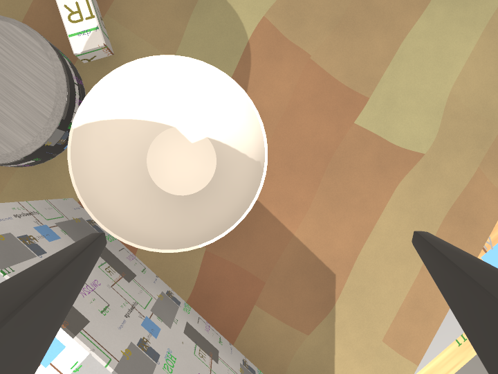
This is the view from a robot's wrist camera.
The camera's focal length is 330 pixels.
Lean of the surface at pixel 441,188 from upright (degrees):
90 deg
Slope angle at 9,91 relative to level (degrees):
0 deg
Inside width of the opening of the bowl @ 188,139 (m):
0.10 meters
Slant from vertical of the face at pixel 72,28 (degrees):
90 deg
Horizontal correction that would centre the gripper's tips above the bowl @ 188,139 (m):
0.05 meters
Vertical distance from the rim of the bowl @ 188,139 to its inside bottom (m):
0.05 meters
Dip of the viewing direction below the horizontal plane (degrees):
86 deg
